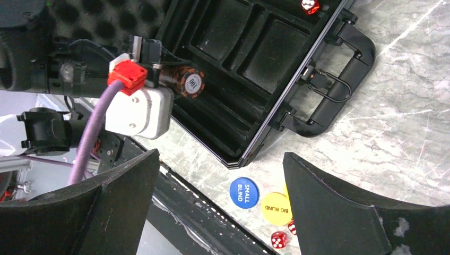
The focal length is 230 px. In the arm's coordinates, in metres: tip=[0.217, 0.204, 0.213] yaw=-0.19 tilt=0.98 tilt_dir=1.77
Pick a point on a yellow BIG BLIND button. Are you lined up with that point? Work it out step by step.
Yellow BIG BLIND button: at (275, 205)
Spot straight below the gripper: (295, 140)
Error right in the image ≈ -0.028 m
Error up in the image ≈ -0.097 m
Image right, in the arm's axes = (cos(yaw), sin(yaw)) = (cos(-0.19), sin(-0.19)) = (0.982, -0.189)
Image up, in the arm's axes = (-sin(yaw), cos(yaw)) = (0.189, 0.982)
Move = error right * image right + error up * image up = -0.028 * (0.982, -0.189) + (-0.097) * (0.189, 0.982) = (-0.046, -0.090) m
Target = tip + move = (0.217, 0.204) + (-0.046, -0.090) = (0.171, 0.114) m
Distance to move = sqrt((-0.046)^2 + (-0.090)^2) = 0.101 m
Lined up (within 0.02 m)? 0.101 >= 0.02, so no
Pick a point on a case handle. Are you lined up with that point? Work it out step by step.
Case handle: at (310, 128)
Spot straight below the gripper: (295, 140)
Error right in the image ≈ 0.023 m
Error up in the image ≈ 0.017 m
Image right, in the arm's axes = (cos(yaw), sin(yaw)) = (cos(-0.19), sin(-0.19)) = (0.982, -0.189)
Image up, in the arm's axes = (-sin(yaw), cos(yaw)) = (0.189, 0.982)
Move = error right * image right + error up * image up = 0.023 * (0.982, -0.189) + 0.017 * (0.189, 0.982) = (0.026, 0.012) m
Target = tip + move = (0.217, 0.204) + (0.026, 0.012) = (0.243, 0.216) m
Distance to move = sqrt(0.026^2 + 0.012^2) = 0.029 m
Lined up (within 0.02 m)? 0.029 >= 0.02, so no
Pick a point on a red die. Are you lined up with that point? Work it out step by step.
Red die: at (278, 236)
Spot straight below the gripper: (295, 140)
Error right in the image ≈ -0.021 m
Error up in the image ≈ -0.136 m
Image right, in the arm's axes = (cos(yaw), sin(yaw)) = (cos(-0.19), sin(-0.19)) = (0.982, -0.189)
Image up, in the arm's axes = (-sin(yaw), cos(yaw)) = (0.189, 0.982)
Move = error right * image right + error up * image up = -0.021 * (0.982, -0.189) + (-0.136) * (0.189, 0.982) = (-0.046, -0.130) m
Target = tip + move = (0.217, 0.204) + (-0.046, -0.130) = (0.171, 0.074) m
Distance to move = sqrt((-0.046)^2 + (-0.130)^2) = 0.138 m
Lined up (within 0.02 m)? 0.138 >= 0.02, so no
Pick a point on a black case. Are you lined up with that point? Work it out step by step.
Black case: at (252, 42)
Spot straight below the gripper: (295, 140)
Error right in the image ≈ -0.058 m
Error up in the image ≈ 0.142 m
Image right, in the arm's axes = (cos(yaw), sin(yaw)) = (cos(-0.19), sin(-0.19)) = (0.982, -0.189)
Image up, in the arm's axes = (-sin(yaw), cos(yaw)) = (0.189, 0.982)
Move = error right * image right + error up * image up = -0.058 * (0.982, -0.189) + 0.142 * (0.189, 0.982) = (-0.030, 0.150) m
Target = tip + move = (0.217, 0.204) + (-0.030, 0.150) = (0.187, 0.354) m
Distance to move = sqrt((-0.030)^2 + 0.150^2) = 0.153 m
Lined up (within 0.02 m)? 0.153 >= 0.02, so no
